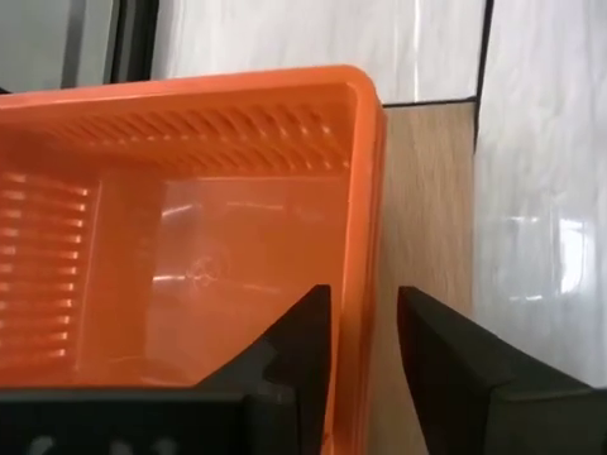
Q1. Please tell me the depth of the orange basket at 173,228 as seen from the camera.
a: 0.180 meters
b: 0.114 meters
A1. a

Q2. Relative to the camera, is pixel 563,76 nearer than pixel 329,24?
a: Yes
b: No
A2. a

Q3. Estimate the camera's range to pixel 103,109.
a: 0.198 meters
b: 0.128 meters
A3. b

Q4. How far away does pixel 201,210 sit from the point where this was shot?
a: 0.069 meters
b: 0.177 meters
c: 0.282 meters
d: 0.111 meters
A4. b

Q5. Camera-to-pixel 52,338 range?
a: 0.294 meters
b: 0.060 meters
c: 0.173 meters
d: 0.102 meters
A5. c

